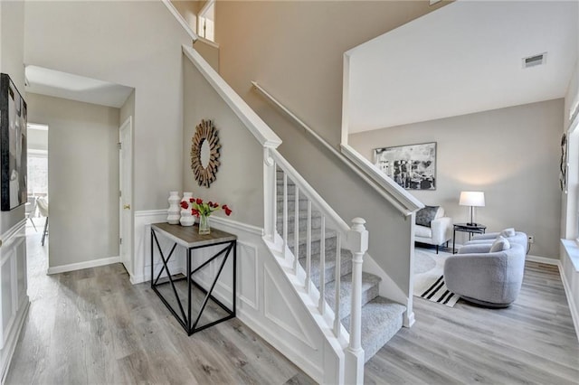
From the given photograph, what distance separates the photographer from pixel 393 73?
3258mm

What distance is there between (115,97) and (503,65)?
495cm

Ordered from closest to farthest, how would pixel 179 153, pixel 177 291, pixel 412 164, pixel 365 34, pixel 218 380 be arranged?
pixel 218 380 < pixel 365 34 < pixel 177 291 < pixel 179 153 < pixel 412 164

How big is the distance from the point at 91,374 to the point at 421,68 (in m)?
4.26

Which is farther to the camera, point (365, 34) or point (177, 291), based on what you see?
point (177, 291)

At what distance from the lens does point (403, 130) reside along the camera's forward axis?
18.8ft

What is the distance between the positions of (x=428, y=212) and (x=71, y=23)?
6020mm

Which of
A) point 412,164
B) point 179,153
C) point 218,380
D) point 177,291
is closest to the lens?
point 218,380

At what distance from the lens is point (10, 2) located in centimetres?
199

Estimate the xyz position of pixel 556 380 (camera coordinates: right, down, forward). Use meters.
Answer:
(1.72, 1.22, 1.61)

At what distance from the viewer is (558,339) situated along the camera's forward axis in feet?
6.65

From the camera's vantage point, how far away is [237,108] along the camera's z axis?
2254 mm

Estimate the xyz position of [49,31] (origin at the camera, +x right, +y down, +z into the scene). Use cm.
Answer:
(-249, -167, 258)

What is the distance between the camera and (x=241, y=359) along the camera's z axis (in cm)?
176

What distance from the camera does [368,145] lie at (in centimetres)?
643

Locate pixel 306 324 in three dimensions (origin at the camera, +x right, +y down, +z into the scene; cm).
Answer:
(11, 88, 166)

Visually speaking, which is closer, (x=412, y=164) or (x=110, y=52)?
(x=110, y=52)

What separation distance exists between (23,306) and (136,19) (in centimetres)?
332

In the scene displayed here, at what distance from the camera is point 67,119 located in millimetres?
3457

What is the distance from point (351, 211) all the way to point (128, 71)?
3116mm

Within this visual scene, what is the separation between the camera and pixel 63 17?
2645mm

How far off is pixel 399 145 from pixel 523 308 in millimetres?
3993
